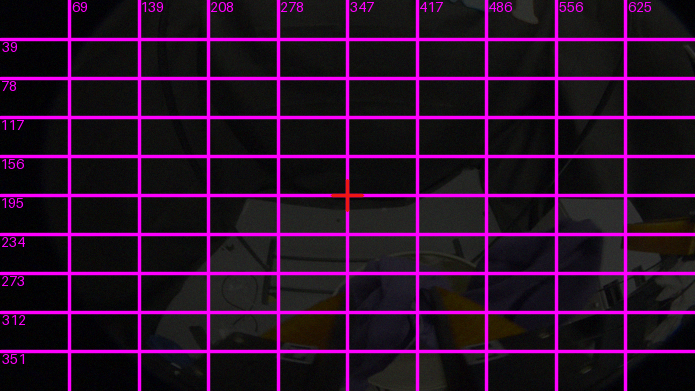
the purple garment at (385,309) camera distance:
123 millimetres.
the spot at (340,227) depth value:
1086 millimetres.
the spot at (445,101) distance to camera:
907 millimetres.
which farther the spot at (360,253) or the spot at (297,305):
The spot at (360,253).
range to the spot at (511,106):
952 millimetres.
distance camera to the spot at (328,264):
954 millimetres.
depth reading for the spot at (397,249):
1006 millimetres.
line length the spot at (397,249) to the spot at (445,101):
794 millimetres.
